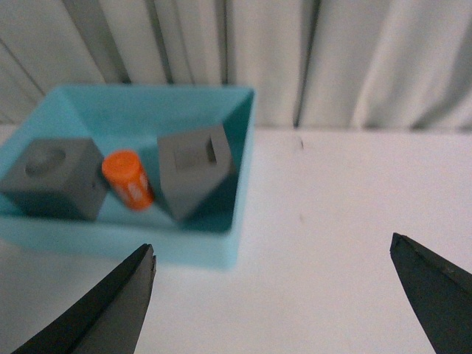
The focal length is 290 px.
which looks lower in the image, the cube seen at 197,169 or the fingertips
The fingertips.
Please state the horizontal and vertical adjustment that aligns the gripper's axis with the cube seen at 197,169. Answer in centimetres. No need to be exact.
Left: 6 cm, down: 10 cm.
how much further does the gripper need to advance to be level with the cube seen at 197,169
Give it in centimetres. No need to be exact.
25 cm.
